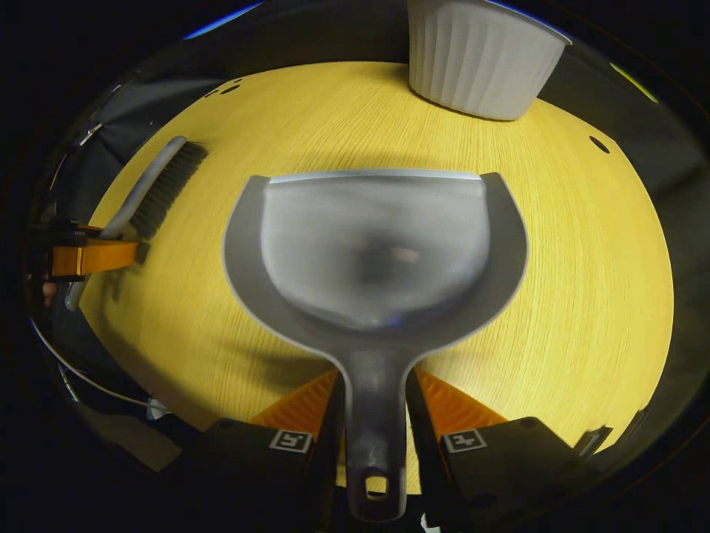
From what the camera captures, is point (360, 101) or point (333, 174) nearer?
point (333, 174)

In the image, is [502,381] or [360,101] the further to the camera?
[360,101]

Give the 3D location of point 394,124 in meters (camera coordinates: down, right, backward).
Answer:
(-0.174, 0.039, -0.211)

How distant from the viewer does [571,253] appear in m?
0.150

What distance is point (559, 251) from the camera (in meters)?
0.153

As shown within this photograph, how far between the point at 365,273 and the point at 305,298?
45 mm

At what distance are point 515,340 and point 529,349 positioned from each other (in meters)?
0.018

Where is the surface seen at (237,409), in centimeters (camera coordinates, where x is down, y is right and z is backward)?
(13.0, -9.9, -14.3)

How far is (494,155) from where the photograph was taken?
188mm

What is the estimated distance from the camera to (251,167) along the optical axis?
0.693 feet

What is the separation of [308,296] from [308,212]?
6.8cm

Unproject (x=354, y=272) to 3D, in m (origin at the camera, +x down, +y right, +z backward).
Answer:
(0.004, 0.000, -0.157)

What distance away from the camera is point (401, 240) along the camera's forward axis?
0.515 feet

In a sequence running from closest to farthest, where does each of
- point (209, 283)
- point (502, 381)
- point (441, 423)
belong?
1. point (441, 423)
2. point (502, 381)
3. point (209, 283)

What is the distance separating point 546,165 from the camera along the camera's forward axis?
179 millimetres

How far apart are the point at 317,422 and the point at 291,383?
74 mm

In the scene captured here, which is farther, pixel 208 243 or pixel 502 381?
pixel 208 243

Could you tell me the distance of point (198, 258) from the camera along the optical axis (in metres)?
0.185

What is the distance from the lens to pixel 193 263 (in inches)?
7.27

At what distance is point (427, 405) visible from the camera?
9.1 cm

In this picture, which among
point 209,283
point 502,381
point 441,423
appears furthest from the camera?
point 209,283

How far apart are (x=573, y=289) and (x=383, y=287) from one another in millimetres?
173

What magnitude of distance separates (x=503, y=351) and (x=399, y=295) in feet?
0.303
